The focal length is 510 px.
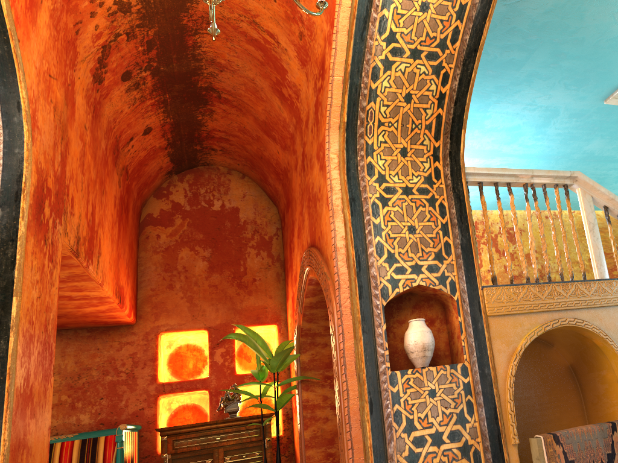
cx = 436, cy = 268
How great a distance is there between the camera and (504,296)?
14.4 feet

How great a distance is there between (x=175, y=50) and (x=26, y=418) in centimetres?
410

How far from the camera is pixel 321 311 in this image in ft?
21.2

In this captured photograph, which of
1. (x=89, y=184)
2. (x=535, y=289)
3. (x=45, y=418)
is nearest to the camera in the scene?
(x=45, y=418)

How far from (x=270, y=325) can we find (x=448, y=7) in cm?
560

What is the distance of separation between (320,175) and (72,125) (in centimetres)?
209

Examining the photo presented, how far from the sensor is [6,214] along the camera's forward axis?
329cm

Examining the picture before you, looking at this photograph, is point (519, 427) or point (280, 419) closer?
point (519, 427)

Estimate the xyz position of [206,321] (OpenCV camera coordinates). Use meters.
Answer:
(-3.33, 0.78, 7.60)

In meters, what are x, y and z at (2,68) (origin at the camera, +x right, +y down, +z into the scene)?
(-2.77, -1.28, 3.28)

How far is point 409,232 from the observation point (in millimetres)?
4258

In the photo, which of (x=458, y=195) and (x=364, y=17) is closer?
(x=364, y=17)

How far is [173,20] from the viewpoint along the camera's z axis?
205 inches

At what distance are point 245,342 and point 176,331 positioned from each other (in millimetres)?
1746

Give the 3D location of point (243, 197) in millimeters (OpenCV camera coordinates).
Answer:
(-3083, -1147, 8311)

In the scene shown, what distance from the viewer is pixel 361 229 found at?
13.5 feet

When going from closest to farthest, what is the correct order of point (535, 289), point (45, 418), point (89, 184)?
point (45, 418)
point (535, 289)
point (89, 184)

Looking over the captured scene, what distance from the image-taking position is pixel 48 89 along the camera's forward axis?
3784mm

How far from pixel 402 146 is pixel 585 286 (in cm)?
210

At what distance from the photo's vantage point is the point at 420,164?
4468mm

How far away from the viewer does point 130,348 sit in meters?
7.16

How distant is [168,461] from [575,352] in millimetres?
5131

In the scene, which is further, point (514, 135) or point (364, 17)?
point (514, 135)
